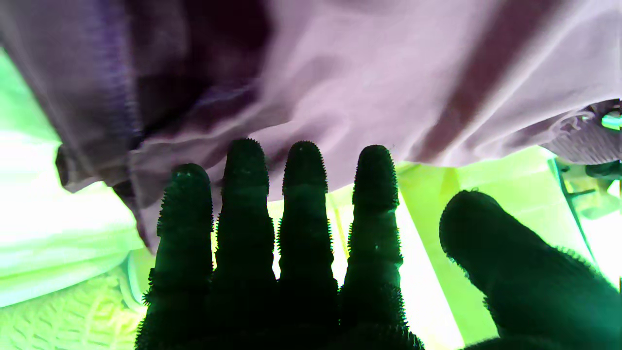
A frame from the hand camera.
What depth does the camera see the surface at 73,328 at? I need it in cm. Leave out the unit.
42.7
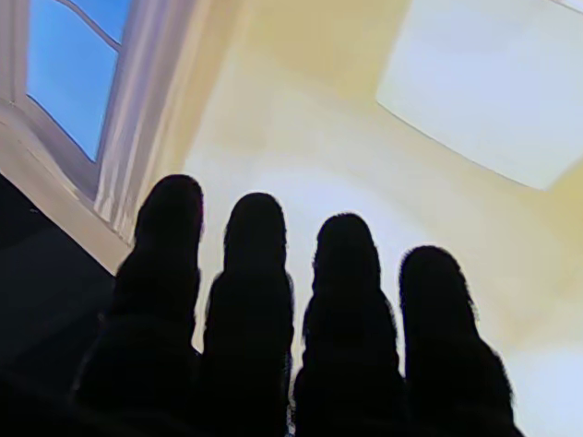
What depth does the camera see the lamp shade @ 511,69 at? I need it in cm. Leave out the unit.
51.3
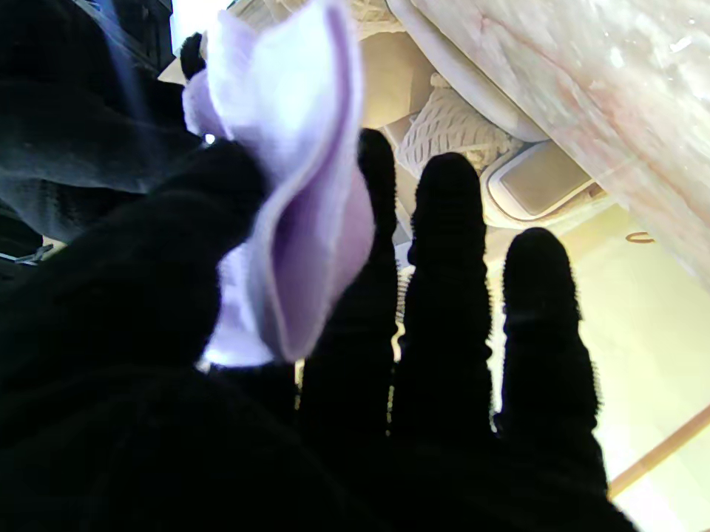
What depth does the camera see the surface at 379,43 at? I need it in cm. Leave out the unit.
77.4
